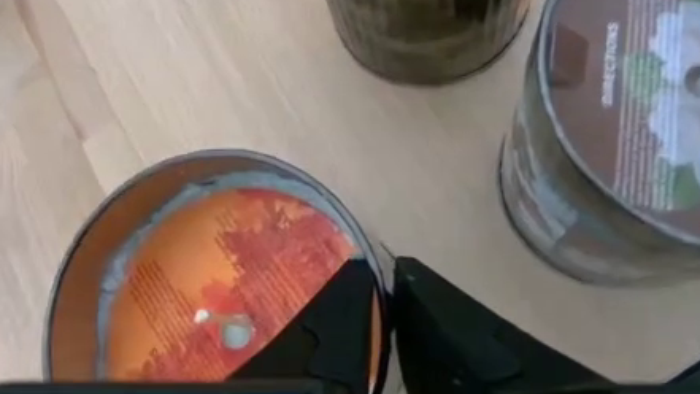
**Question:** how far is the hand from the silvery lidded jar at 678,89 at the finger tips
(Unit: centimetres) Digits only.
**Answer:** 7.3

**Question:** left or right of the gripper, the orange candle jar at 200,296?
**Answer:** left

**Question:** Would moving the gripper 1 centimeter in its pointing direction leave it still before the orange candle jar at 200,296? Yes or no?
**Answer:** yes

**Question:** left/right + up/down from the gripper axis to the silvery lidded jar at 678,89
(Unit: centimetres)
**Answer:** 6.1 to the right and 3.8 up

